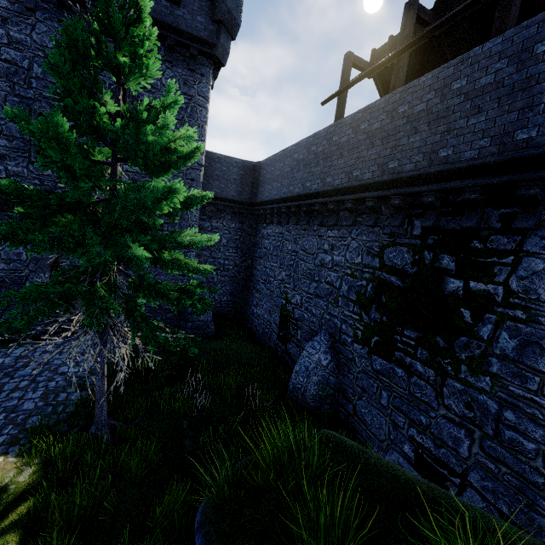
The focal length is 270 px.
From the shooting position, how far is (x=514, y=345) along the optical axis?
5.33m

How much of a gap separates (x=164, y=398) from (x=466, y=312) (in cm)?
879

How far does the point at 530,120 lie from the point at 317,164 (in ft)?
23.1

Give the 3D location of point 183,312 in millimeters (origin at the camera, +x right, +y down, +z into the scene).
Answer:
(-4781, 2173, 14641)

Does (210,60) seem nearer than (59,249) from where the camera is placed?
No

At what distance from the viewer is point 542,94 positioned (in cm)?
481

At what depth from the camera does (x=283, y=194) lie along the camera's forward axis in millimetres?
13734

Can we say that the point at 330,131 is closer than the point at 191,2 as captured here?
Yes

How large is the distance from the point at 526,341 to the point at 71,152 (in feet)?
28.5

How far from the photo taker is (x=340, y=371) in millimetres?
9820

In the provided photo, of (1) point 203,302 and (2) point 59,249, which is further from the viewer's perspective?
(1) point 203,302

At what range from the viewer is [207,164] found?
1633 cm

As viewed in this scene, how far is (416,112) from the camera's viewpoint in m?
7.10

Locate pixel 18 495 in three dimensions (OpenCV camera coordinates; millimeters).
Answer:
(-4897, 4290, 5250)

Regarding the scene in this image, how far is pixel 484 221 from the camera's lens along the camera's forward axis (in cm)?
595

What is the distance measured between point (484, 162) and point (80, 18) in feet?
51.2

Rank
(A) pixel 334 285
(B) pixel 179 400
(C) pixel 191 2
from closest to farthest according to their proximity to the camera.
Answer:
(B) pixel 179 400, (A) pixel 334 285, (C) pixel 191 2

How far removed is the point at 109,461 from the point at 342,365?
7.19m

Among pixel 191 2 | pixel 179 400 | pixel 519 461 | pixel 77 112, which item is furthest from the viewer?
pixel 191 2

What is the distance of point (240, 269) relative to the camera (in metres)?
18.8

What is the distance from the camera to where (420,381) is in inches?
277

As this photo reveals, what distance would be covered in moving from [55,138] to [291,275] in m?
10.5

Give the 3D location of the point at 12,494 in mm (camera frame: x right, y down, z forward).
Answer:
(-5020, 4280, 5258)
